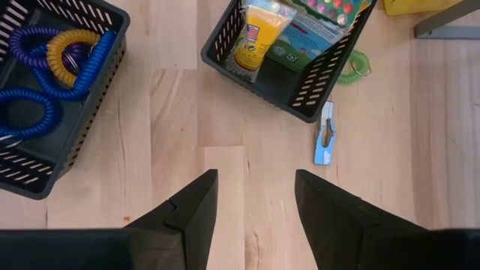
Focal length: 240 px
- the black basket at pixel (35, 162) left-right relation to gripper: left
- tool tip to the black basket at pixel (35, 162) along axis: 98 mm
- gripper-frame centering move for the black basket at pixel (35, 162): left by 192 mm, down by 42 mm
